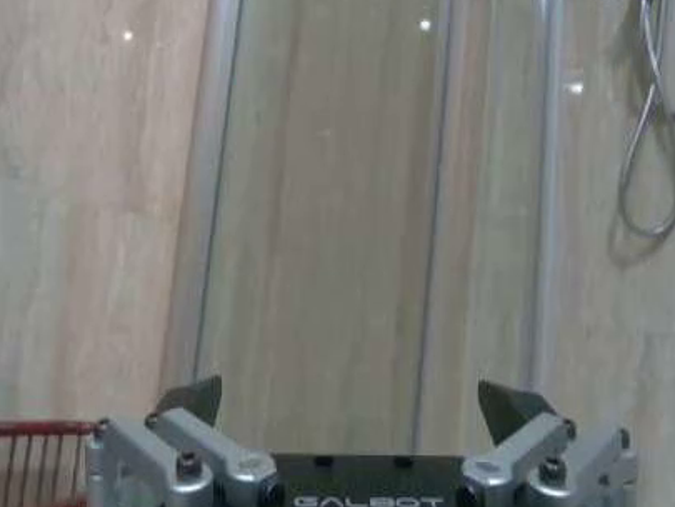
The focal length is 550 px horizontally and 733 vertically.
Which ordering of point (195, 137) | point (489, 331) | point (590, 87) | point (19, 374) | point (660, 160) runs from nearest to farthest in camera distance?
point (489, 331)
point (19, 374)
point (195, 137)
point (660, 160)
point (590, 87)

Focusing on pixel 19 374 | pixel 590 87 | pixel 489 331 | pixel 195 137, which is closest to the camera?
pixel 489 331

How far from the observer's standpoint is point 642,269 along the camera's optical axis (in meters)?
1.190

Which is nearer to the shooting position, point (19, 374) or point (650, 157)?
point (19, 374)

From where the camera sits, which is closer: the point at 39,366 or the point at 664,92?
the point at 39,366

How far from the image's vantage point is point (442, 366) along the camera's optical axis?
53.3 cm

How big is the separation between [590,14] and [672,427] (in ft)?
2.431

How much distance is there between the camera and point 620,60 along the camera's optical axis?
127.3 cm

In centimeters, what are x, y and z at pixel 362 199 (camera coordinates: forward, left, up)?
(61.5, -2.9, 4.7)

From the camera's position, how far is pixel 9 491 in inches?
23.93

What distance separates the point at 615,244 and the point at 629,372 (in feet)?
0.697

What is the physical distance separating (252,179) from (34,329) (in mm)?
301

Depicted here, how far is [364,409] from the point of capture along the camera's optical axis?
1.904ft

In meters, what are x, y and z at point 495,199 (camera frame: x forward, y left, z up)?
(0.530, -0.155, 0.040)

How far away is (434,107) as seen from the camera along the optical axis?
1.861ft

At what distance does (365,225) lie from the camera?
1.997 feet

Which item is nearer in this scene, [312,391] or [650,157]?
[312,391]

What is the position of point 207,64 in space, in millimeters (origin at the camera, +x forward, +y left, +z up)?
(800, 194, 213)

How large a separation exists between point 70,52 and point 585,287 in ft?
3.643

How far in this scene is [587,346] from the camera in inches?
48.70

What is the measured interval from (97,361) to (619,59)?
122.0 cm

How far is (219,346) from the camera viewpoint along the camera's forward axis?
2.438 feet

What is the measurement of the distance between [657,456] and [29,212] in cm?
116.9
